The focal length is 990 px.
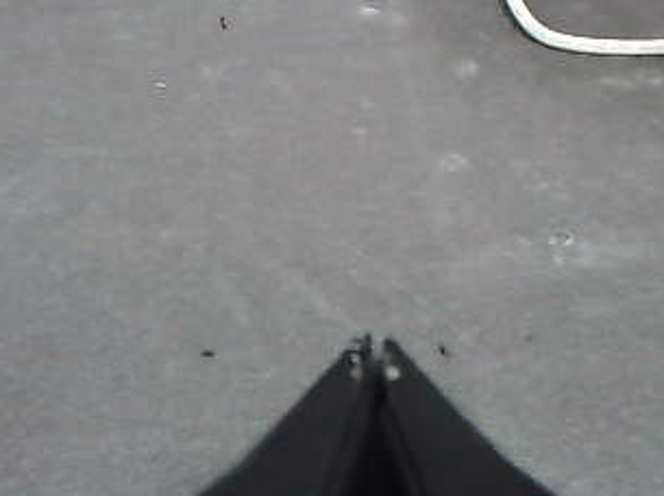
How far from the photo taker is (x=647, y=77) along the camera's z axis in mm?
455

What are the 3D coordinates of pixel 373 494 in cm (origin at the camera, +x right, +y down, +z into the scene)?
(0.5, 2.9, 11.9)

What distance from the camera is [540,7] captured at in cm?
52.2

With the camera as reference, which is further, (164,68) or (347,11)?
(347,11)

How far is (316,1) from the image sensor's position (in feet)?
1.731

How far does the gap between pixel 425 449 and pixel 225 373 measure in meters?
0.207

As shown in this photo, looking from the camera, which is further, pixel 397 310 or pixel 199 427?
pixel 397 310

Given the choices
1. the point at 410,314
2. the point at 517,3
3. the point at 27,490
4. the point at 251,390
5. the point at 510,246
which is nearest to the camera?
the point at 27,490

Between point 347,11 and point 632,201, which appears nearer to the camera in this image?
point 632,201

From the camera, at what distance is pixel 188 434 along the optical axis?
0.932 feet

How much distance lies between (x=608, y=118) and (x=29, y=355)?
25.8cm

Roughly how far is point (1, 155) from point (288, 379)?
17.3cm

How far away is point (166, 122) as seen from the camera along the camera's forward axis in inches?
16.56

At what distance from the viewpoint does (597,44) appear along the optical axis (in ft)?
1.563

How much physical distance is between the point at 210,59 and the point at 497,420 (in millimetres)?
252

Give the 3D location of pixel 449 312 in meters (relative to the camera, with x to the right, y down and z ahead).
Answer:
(0.038, 0.021, 0.323)

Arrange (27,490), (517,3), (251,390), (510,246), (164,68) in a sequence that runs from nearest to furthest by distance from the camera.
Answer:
(27,490) < (251,390) < (510,246) < (164,68) < (517,3)

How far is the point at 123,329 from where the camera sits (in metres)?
0.318

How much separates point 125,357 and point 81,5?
275 millimetres

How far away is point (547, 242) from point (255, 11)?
233mm

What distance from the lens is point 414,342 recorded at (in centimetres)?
31.2

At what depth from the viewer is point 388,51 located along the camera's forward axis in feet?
1.569

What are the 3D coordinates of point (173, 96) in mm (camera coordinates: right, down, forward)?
(-71, -68, 440)
